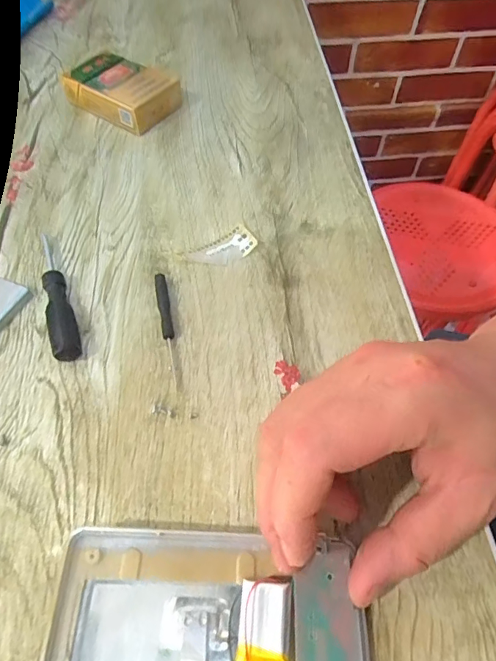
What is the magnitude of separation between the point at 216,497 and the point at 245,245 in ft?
0.535

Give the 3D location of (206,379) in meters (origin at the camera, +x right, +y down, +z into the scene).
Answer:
(-0.023, 0.028, 0.254)

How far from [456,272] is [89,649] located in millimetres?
680

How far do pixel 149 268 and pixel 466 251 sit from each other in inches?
24.04

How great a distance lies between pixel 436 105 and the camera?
1.023m

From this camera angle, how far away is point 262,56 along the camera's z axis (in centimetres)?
43.7

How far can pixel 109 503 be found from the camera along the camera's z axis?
21.7cm

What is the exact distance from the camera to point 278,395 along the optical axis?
0.247 m

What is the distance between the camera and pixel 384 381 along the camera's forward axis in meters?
0.163

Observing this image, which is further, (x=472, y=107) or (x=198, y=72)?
(x=472, y=107)

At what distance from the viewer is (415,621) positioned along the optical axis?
7.45 inches

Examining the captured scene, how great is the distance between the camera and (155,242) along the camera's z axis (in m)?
0.310

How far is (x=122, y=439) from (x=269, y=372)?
0.282 feet

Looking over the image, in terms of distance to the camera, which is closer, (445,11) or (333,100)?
(333,100)

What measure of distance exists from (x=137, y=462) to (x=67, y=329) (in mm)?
89

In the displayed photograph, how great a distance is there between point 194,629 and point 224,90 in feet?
1.330

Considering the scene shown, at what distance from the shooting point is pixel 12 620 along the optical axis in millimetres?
192

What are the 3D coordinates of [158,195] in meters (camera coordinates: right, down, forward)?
(-0.066, -0.100, 0.336)

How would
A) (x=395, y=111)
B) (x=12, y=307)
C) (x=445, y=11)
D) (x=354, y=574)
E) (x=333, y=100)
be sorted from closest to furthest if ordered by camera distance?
1. (x=354, y=574)
2. (x=12, y=307)
3. (x=333, y=100)
4. (x=445, y=11)
5. (x=395, y=111)

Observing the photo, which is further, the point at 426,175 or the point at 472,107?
the point at 426,175

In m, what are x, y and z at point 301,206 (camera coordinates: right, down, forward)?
(0.038, -0.090, 0.328)

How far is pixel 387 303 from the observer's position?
11.02 inches

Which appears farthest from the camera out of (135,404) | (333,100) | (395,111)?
(395,111)
